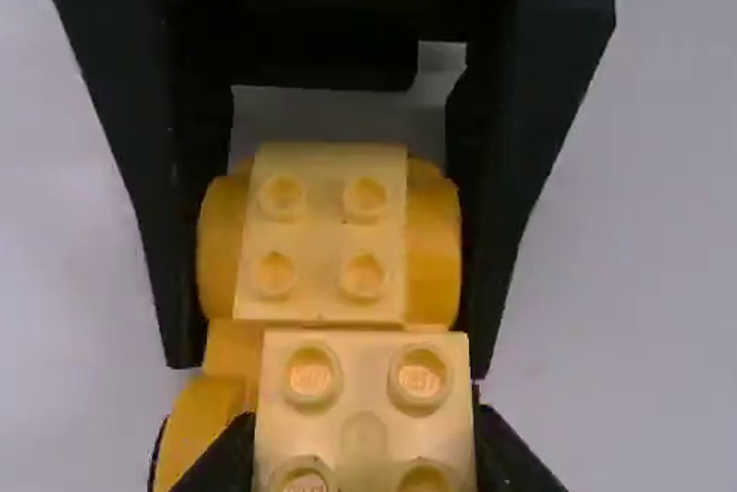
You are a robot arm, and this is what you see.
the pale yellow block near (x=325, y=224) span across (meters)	0.031
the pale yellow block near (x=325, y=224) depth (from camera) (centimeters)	11.1
